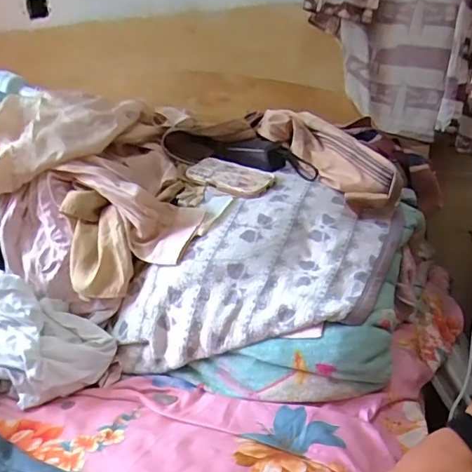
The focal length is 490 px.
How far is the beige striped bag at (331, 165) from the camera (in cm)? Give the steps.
Opposite edges: (268, 109), (396, 205)
Real span ≈ 29.4 cm
Apparent span = √((396 - 268)² + (205 - 109)²) = 160 px
Depth = focal length · real span / apparent span = 490 · 29.4 / 160 = 90.0 cm
